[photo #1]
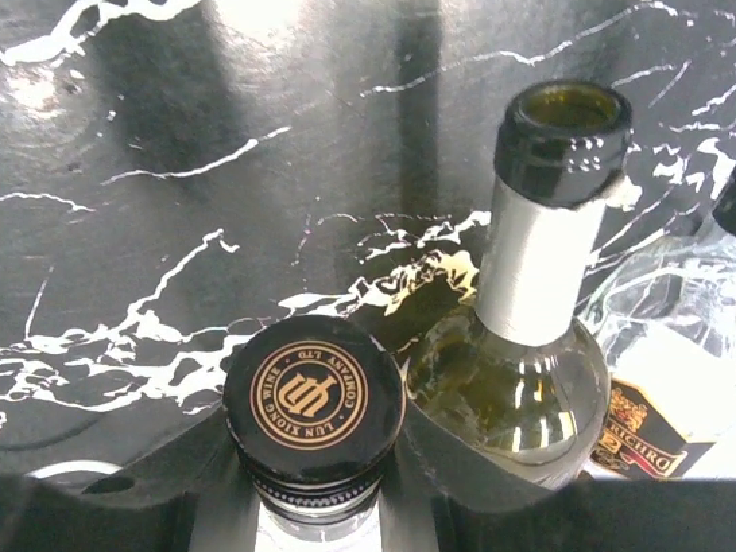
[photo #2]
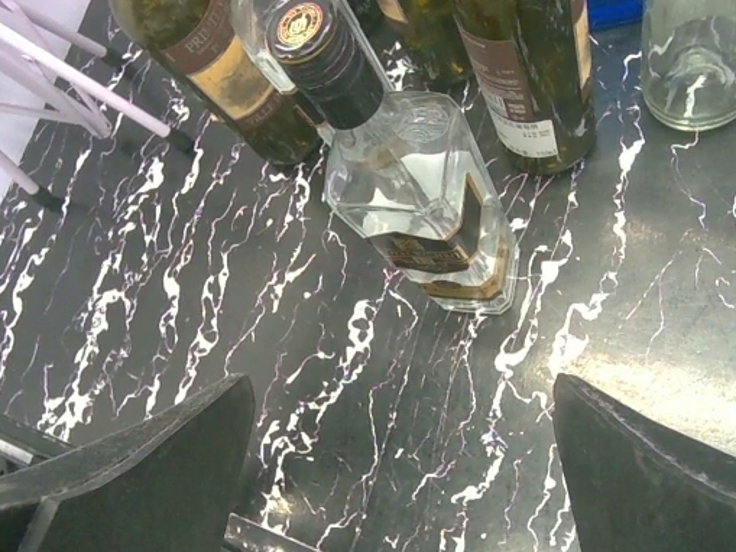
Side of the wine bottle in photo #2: left.
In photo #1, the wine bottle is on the right.
